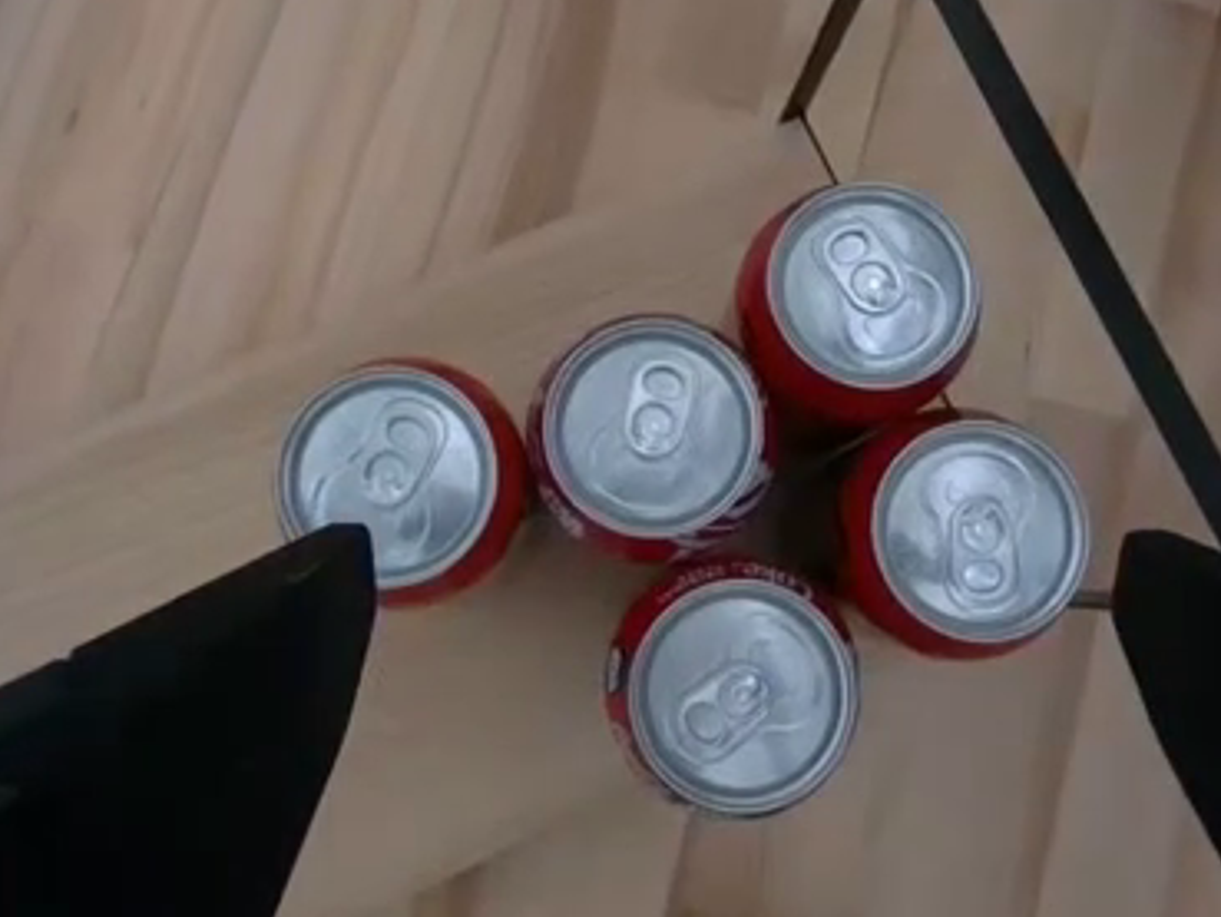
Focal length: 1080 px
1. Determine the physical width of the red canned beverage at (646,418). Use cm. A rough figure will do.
approx. 6cm
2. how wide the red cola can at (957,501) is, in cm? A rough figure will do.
approx. 6cm
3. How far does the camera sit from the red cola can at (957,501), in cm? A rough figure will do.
approx. 26cm
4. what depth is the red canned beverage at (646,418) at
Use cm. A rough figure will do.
approx. 27cm
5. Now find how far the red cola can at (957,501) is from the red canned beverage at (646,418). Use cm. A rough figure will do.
approx. 8cm
